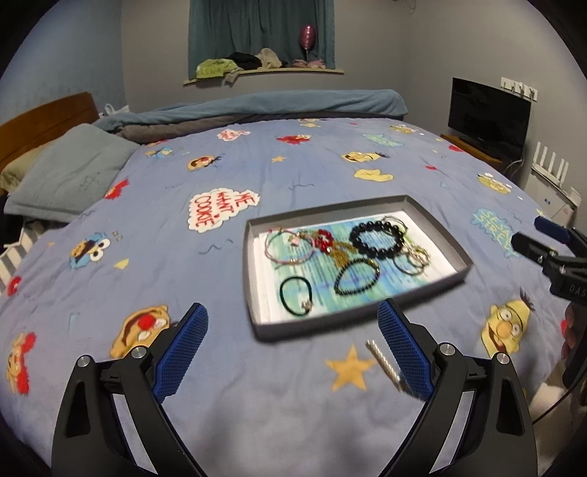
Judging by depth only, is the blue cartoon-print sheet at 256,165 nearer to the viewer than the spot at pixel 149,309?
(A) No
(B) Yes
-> (A)
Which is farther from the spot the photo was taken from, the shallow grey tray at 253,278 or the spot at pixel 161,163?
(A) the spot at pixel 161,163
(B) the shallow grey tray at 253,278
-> (A)
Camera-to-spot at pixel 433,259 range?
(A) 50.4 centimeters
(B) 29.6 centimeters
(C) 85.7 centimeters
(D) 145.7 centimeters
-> (B)
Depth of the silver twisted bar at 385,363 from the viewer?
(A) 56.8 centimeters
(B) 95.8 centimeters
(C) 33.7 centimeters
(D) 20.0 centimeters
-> (D)
